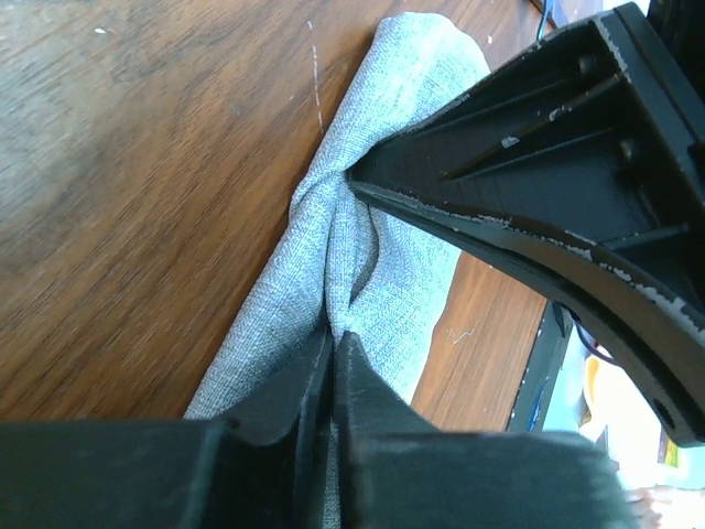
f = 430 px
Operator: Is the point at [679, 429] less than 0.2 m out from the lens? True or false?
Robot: true
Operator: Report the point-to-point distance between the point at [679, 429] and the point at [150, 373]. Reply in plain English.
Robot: About 0.126 m, straight-line.
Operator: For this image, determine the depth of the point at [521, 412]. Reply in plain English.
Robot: 0.406 m, roughly.
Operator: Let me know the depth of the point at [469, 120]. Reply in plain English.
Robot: 0.130 m from the camera.
